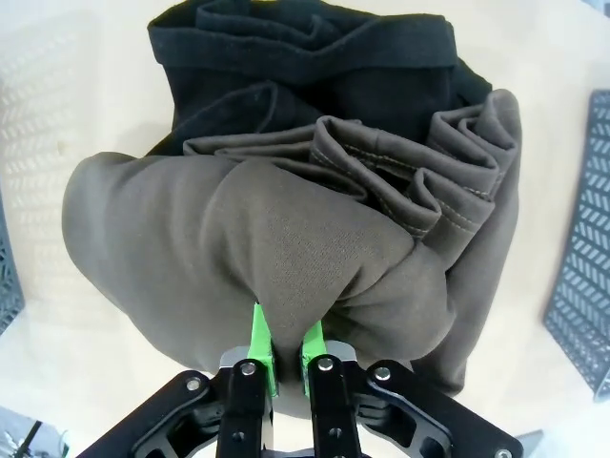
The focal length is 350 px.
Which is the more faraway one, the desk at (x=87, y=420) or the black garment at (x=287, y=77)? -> The desk, I'd say.
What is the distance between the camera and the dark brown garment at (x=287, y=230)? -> 116 mm, roughly.
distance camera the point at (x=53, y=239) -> Around 282 mm.
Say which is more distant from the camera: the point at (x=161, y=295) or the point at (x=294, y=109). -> That's the point at (x=294, y=109).
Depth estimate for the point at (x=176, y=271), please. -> 133 mm, roughly.
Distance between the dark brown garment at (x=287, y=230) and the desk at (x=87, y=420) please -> My estimate is 476 mm.
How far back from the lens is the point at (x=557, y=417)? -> Depth: 414 mm.
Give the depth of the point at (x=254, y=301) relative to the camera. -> It's 131 mm away.
